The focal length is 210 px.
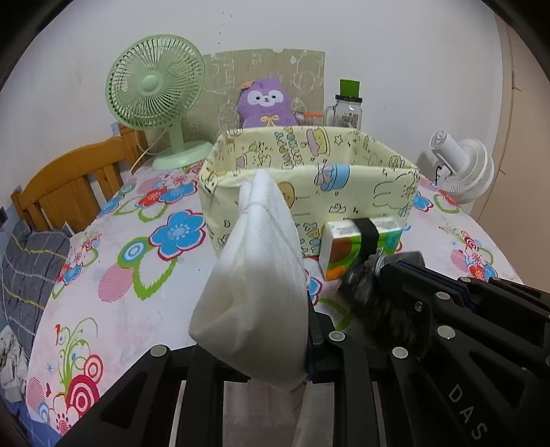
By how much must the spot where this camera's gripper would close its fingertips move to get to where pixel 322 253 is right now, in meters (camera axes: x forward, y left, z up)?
(0.057, -0.041, 0.022)

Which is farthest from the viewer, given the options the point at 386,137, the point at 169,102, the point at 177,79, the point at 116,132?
the point at 386,137

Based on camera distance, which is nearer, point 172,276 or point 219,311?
point 219,311

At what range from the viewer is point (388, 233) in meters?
0.165

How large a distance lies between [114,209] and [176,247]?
220mm

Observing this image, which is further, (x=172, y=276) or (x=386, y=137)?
(x=386, y=137)

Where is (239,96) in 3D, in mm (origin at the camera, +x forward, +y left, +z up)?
(497, 109, 411)

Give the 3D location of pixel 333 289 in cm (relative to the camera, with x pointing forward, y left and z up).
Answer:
(18.4, -5.1, -4.5)

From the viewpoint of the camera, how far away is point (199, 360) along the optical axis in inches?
2.37

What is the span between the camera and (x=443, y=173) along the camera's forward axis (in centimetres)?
56.7

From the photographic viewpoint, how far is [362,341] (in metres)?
0.142

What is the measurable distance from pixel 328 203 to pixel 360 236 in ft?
0.122

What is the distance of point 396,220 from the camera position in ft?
0.621

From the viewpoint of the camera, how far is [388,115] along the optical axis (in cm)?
57.1

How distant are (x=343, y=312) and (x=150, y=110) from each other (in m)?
0.460

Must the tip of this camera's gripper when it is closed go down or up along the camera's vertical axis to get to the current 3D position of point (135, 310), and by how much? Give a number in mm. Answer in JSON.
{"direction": "down", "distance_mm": 34}

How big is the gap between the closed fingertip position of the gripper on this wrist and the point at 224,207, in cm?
7.4

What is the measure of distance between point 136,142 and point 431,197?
2.470 feet

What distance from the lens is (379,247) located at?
172mm

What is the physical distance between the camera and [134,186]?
0.380 meters

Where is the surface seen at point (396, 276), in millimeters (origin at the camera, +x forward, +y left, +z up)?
(100, -64, -20)

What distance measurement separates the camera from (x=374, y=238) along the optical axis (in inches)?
6.50

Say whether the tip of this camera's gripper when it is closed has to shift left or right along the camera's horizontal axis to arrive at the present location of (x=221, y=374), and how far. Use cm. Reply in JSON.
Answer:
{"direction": "left", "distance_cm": 1.9}

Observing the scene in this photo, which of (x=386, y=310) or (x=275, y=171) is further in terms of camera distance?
(x=275, y=171)

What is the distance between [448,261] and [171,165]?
55.0cm

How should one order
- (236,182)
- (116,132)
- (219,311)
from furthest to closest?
(116,132)
(236,182)
(219,311)

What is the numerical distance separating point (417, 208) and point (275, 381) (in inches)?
12.86
